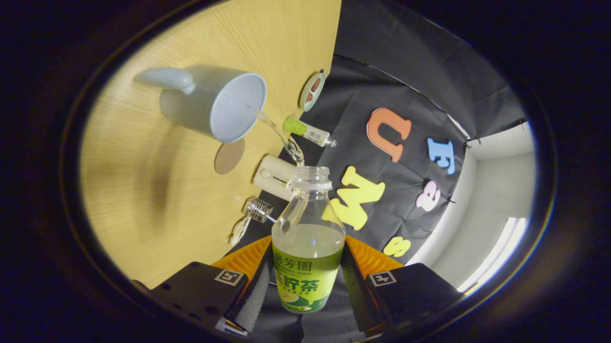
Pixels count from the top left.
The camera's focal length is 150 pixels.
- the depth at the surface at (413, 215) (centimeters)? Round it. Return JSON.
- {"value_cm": 88}
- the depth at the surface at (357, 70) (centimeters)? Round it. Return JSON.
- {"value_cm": 69}
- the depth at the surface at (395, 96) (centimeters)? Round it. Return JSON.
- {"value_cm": 73}
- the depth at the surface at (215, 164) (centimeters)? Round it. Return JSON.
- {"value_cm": 29}
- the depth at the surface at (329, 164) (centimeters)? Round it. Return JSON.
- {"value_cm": 79}
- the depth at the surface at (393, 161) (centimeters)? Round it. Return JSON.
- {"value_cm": 81}
